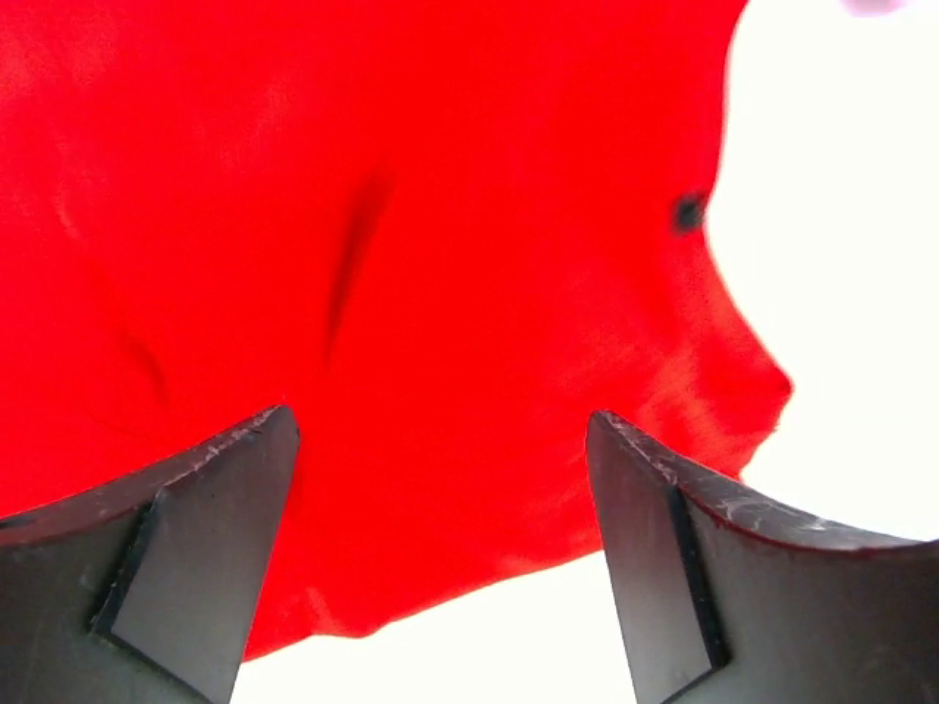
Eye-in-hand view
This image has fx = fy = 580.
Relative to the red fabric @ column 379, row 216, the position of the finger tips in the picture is lower.
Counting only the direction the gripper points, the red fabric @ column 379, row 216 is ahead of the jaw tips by 6.5 cm.
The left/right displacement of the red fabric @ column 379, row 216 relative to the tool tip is 2.0 cm left.
